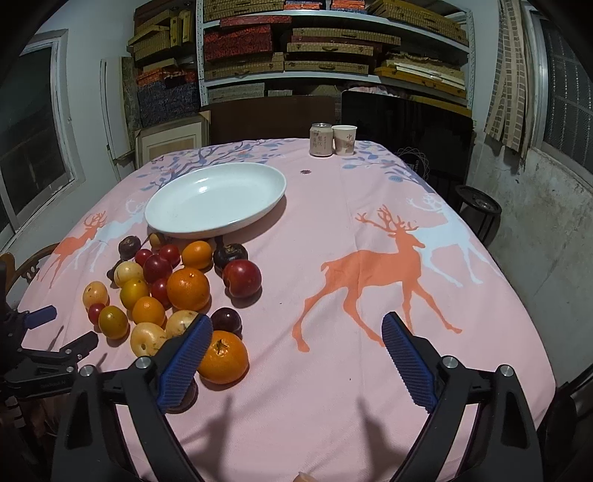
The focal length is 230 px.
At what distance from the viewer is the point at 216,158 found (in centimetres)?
61.9

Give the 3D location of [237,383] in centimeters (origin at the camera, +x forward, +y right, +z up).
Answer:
(16.2, -5.0, -10.8)

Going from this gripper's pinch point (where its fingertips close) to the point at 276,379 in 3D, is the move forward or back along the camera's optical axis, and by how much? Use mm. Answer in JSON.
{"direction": "forward", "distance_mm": 37}

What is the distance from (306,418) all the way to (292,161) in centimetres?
56.4

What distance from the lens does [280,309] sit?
0.740ft

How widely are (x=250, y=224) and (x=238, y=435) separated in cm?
25.9

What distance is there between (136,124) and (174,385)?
2031mm

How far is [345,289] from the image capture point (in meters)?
0.241

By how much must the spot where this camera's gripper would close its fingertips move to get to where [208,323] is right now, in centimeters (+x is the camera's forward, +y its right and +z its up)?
(-2.6, -4.5, 0.2)

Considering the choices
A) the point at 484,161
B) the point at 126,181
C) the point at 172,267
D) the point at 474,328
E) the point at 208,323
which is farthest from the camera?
the point at 484,161

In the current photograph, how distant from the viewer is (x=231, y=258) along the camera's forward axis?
0.254 m

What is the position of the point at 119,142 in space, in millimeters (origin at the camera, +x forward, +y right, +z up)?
(1152, -1322, 814)

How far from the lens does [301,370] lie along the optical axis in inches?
6.84

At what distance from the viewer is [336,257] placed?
0.922 feet

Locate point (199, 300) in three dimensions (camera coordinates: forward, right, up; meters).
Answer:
(0.209, -0.098, -0.048)

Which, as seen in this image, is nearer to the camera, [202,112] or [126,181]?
[126,181]

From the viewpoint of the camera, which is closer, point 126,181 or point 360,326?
point 360,326

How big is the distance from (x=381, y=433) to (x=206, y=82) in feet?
5.783

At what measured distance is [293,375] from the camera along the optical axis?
17.0 cm

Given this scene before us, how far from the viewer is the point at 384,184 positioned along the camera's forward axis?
17.13 inches

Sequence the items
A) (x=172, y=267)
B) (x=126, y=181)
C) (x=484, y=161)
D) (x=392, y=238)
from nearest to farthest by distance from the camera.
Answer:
(x=172, y=267), (x=392, y=238), (x=126, y=181), (x=484, y=161)

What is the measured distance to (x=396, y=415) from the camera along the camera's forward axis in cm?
13.5

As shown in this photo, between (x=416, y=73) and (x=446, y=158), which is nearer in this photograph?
(x=416, y=73)

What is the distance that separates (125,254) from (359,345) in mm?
345

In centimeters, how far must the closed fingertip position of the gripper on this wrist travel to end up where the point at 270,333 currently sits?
8.8

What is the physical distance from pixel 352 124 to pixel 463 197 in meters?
0.833

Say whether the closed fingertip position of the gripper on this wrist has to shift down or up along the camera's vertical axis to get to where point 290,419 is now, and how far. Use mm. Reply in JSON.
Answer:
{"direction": "down", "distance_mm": 89}
